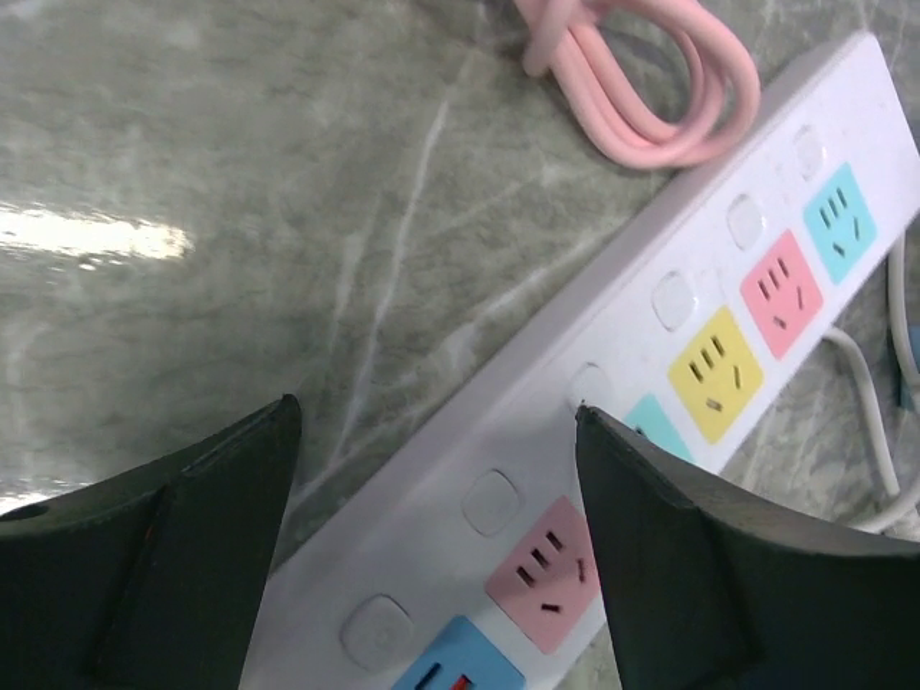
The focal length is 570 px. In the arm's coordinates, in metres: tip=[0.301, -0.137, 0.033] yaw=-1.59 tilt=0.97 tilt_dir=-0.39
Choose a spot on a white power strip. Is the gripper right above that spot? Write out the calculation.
White power strip: at (687, 324)
Going straight down, the gripper lands at: (405, 407)
Offset right in the picture ≈ 0.082 m
Offset up in the picture ≈ 0.027 m
Picture right, in the arm's axes = (cos(yaw), sin(yaw)) = (cos(-1.59), sin(-1.59)) = (-0.019, -1.000)
Picture up, in the arm's axes = (-sin(yaw), cos(yaw)) = (1.000, -0.019)
Move = offset right × picture right + offset up × picture up = 0.082 × (-0.019, -1.000) + 0.027 × (1.000, -0.019) = (0.025, -0.083) m
New position = tip + move = (0.301, -0.137) + (0.025, -0.083) = (0.326, -0.220) m
Distance to move = √(0.025² + (-0.083)²) = 0.087 m
Lined up (within 0.02 m)? 0.087 ≥ 0.02, so no
